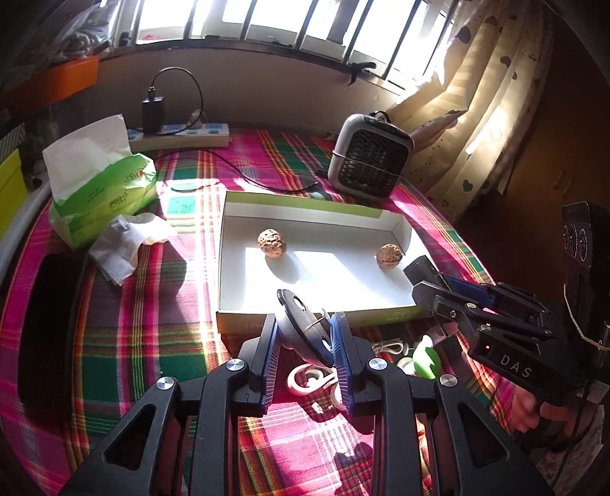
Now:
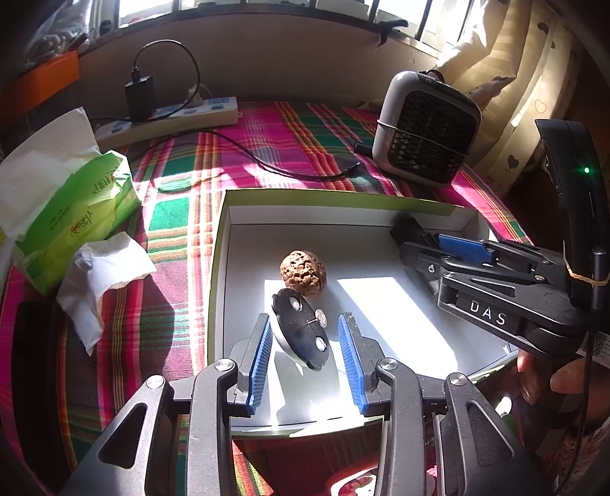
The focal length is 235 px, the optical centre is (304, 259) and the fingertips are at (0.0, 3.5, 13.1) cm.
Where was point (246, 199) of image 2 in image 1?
[237, 198]
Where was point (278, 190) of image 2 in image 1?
[259, 194]
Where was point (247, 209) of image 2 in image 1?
[238, 205]
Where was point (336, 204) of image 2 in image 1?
[299, 206]
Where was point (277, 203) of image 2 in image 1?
[258, 203]
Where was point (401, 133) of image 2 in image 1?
[348, 160]
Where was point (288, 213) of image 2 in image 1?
[265, 210]
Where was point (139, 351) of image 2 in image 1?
[159, 285]
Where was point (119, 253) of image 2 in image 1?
[146, 223]
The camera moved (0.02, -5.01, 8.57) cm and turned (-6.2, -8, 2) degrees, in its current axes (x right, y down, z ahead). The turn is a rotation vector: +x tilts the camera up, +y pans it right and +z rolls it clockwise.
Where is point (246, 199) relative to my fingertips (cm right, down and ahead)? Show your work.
In image 1: (237, 198)
Lens distortion: too large to triangulate
Depth by eye ≈ 15.8 cm
Right of the camera ≈ -4.1 cm
Down from the camera ≈ -4.2 cm
Offset = (right, down, depth) − fingertips = (-4.1, -4.2, 15.8) − (0.0, 3.5, 13.1) = (-4.1, -7.7, 2.7) cm
Between the fingers? no
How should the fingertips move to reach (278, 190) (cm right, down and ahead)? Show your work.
In image 1: (259, 194)
Lens distortion: too large to triangulate
Depth by eye ≈ 15.7 cm
Right of the camera ≈ -1.8 cm
Down from the camera ≈ -4.8 cm
Offset = (right, down, depth) − fingertips = (-1.8, -4.8, 15.7) − (0.0, 3.5, 13.1) = (-1.8, -8.3, 2.6) cm
Between the fingers? no
